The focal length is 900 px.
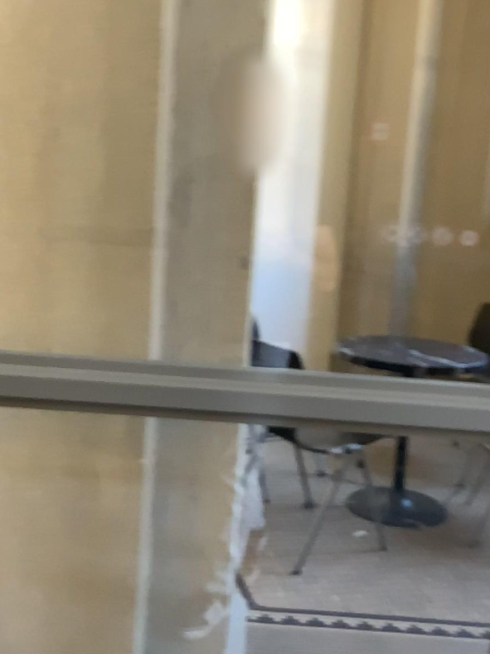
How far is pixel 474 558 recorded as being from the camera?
351cm

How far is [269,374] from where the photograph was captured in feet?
4.34

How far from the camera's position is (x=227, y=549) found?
1.95 m

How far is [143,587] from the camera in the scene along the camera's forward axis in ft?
6.46

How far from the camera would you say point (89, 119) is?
5.37 ft

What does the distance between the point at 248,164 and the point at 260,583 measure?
5.98 ft

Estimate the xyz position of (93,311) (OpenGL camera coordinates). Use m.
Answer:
(-0.28, 0.03, -1.69)

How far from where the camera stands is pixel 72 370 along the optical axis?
129 centimetres

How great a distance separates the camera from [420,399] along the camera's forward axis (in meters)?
1.28

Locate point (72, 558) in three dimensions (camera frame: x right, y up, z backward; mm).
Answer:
(-340, -457, -1787)

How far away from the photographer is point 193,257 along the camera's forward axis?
6.14 feet

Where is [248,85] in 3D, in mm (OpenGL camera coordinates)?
(7, 478, -1782)

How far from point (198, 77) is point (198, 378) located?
2.49 ft

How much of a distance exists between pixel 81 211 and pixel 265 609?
1.84 meters

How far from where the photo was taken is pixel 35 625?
1.81 meters

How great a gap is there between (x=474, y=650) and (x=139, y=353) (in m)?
1.76
